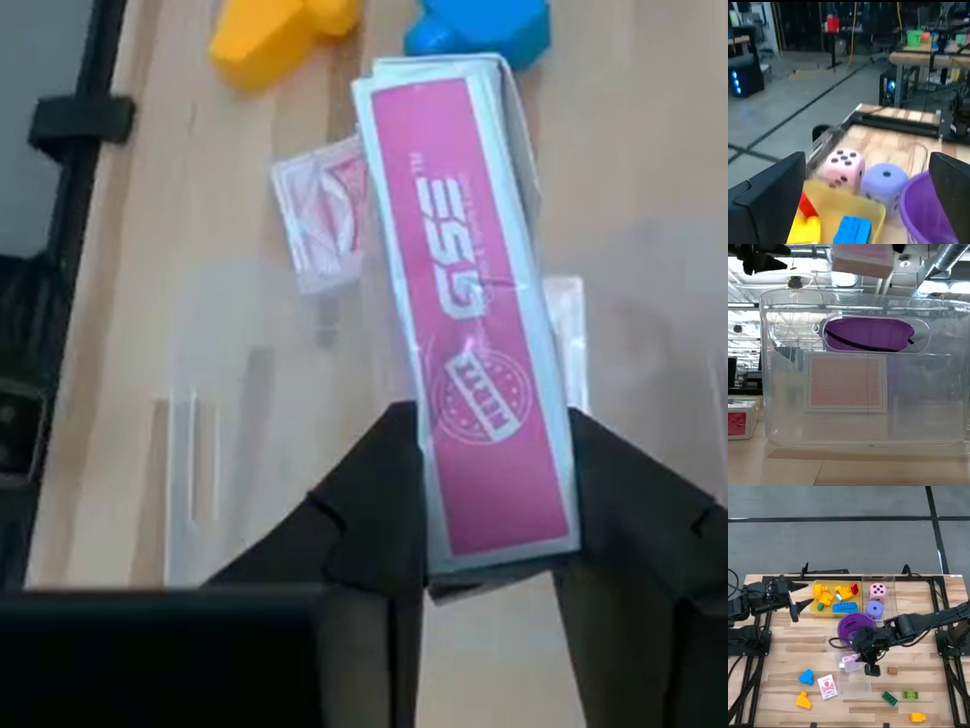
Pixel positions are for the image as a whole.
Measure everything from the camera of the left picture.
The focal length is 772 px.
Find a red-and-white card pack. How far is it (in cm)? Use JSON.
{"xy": [464, 304], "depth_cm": 9.2}
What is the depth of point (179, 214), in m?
0.39
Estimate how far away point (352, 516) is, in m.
0.07
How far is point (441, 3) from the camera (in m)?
0.35
